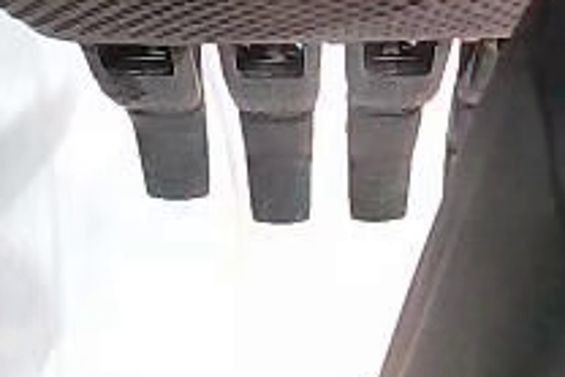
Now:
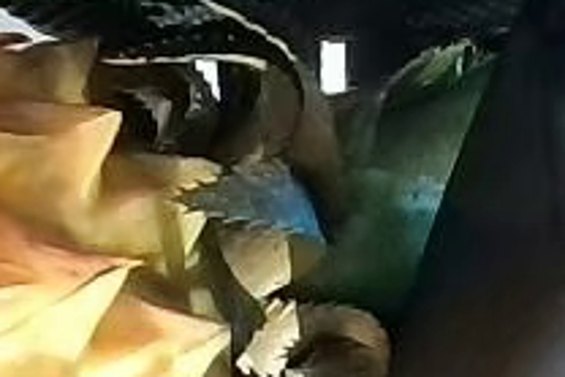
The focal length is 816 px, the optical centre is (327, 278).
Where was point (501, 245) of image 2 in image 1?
on the gripper
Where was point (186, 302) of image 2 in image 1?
out of view
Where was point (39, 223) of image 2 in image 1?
out of view
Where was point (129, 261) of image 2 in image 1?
out of view
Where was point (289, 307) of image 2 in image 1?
out of view
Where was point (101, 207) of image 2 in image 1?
out of view
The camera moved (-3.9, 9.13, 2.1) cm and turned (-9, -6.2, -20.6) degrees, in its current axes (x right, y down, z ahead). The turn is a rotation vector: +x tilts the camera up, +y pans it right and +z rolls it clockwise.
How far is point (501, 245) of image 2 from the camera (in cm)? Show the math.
In image 1: it moves with the camera, so can't triangulate
Depth ≈ 5.9 cm
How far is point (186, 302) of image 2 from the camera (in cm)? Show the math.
In image 1: out of view, so can't triangulate
Depth ≈ 8.2 cm
